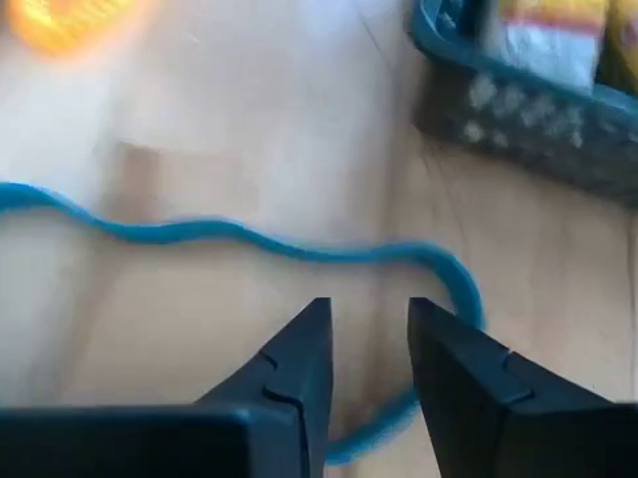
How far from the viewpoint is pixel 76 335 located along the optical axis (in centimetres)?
11.7

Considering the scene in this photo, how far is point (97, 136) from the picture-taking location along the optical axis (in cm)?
13.1

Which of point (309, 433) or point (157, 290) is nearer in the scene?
point (309, 433)

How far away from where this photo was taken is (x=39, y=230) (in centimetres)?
12.3

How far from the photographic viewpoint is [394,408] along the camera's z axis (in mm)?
118

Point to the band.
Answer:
(170, 231)

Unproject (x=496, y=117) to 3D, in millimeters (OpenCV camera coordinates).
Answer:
(44, -30, 105)

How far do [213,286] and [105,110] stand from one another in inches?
2.52

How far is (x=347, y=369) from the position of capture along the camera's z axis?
0.119 metres

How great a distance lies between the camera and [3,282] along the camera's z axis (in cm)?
11.9

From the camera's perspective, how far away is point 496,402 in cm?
6.0

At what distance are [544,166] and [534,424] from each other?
9.5 cm

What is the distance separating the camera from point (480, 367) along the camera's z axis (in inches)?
2.67

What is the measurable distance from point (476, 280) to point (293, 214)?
5.9 cm

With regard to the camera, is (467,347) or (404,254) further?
(404,254)

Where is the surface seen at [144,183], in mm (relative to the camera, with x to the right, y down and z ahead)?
(-51, -16, 128)

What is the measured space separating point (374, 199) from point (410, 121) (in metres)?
0.030

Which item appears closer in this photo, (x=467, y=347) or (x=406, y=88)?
(x=467, y=347)
